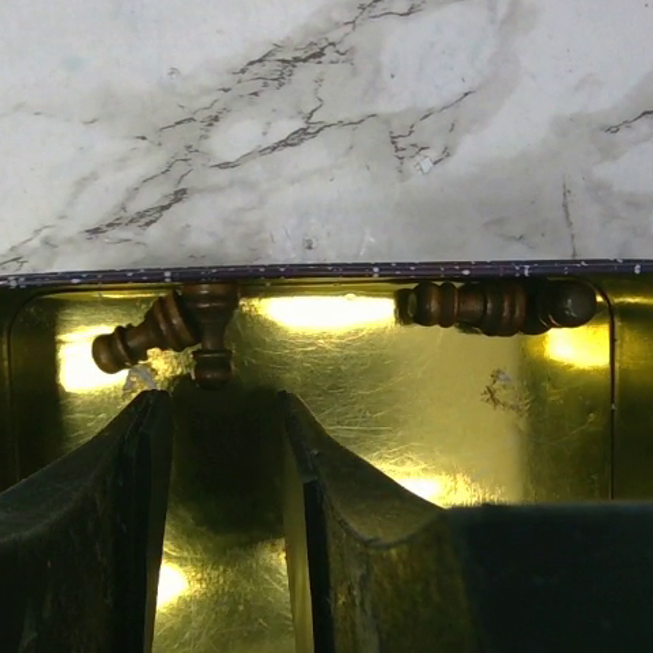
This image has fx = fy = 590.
Operator: pointing line of jaws within 36 millimetres of the dark turned pawn seen at (165, 332)
Yes or no?
Robot: Yes
Operator: What's the distance from the claw tips to the gold tray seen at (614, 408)? [mm] No need to be exact. Leave out the unit.
Robot: 112
Operator: Looking at this photo, what's the depth of the dark turned pawn seen at (165, 332)? [mm] No need to be exact. Leave out the unit.
Robot: 149
